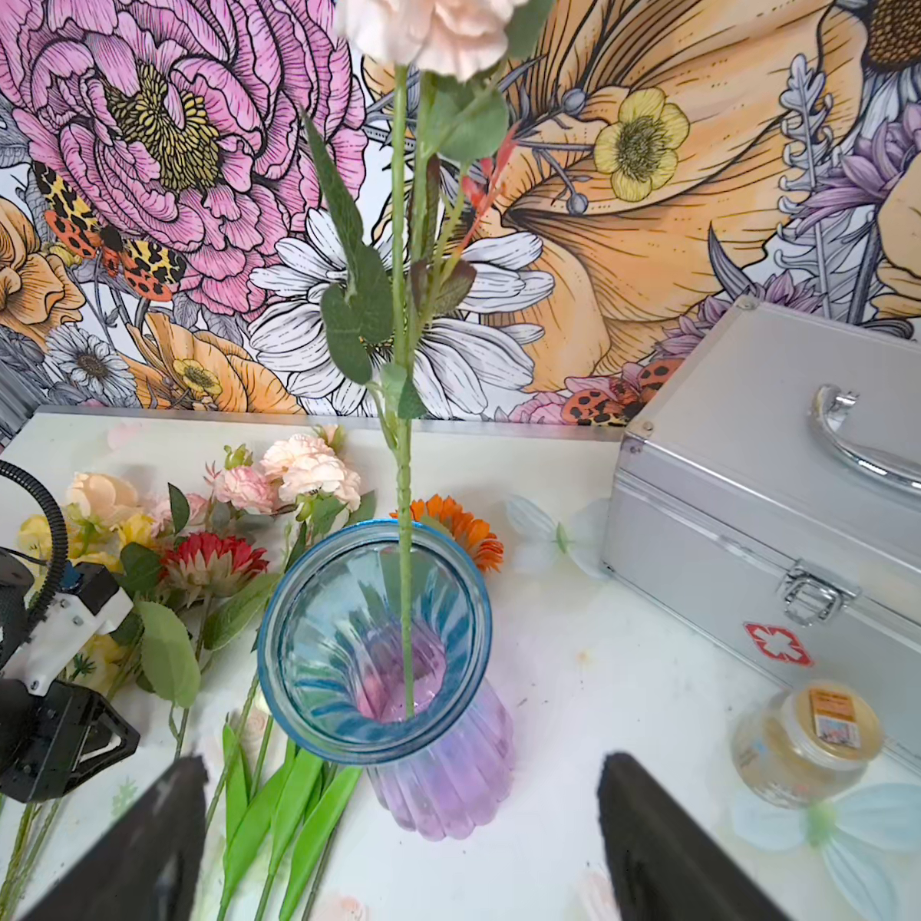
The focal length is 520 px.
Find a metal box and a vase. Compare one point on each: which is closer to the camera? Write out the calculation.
Metal box: at (801, 526), depth ~ 27.4 cm
Vase: at (407, 753), depth ~ 19.2 cm
Comparison: 19.2 < 27.4
Closer: vase
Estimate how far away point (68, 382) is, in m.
0.726
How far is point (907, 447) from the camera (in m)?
0.277
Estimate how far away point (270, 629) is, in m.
0.224
